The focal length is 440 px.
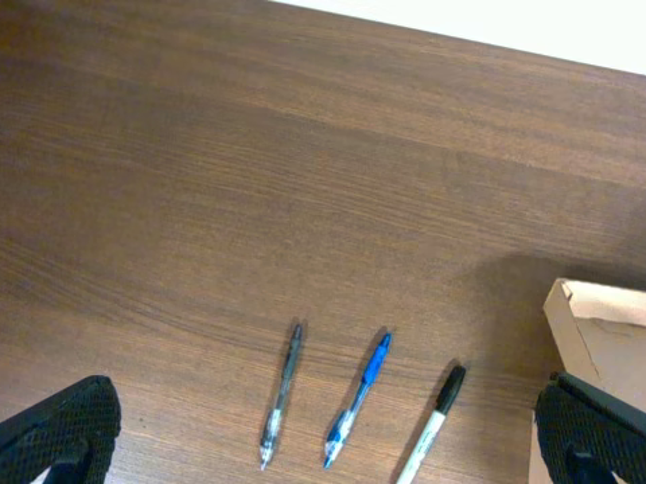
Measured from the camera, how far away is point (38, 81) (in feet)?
1.75

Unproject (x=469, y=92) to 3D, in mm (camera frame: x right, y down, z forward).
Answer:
(175, -179, 516)

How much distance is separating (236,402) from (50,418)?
39.4 centimetres

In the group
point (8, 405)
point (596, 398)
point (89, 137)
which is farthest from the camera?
point (89, 137)

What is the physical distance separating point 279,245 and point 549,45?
0.40 m

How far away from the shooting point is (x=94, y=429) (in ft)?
0.29

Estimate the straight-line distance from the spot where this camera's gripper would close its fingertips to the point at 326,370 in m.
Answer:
0.37

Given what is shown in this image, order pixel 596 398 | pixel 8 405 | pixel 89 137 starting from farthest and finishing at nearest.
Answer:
1. pixel 89 137
2. pixel 8 405
3. pixel 596 398

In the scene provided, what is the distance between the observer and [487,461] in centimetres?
42.3

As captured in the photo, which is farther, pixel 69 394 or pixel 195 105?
pixel 195 105

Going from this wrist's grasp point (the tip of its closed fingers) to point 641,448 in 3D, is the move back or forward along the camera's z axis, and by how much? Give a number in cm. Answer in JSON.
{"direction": "back", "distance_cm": 3.1}

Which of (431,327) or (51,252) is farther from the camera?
(51,252)

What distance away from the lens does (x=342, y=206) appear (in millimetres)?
488

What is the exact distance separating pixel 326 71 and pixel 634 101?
14.59 inches

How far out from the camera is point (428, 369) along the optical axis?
17.52 inches

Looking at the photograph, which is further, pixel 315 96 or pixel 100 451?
pixel 315 96

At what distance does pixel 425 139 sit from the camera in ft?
1.65

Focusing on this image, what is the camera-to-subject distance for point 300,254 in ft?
1.56

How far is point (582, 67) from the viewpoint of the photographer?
20.47 inches

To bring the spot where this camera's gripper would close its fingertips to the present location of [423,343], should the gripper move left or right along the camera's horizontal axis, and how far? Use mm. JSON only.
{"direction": "right", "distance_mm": 103}

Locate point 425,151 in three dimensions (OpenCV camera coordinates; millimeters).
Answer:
(119, -104, 500)

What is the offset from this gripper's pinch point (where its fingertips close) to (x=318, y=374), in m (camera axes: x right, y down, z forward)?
(-0.006, 0.102, 0.352)

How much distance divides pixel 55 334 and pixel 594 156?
62.6 centimetres

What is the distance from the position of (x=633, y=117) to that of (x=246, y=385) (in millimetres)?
536

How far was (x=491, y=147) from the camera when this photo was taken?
1.638 feet

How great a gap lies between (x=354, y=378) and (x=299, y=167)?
23.8 centimetres

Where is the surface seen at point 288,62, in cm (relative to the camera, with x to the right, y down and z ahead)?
(-4.1, -21.8, 53.2)
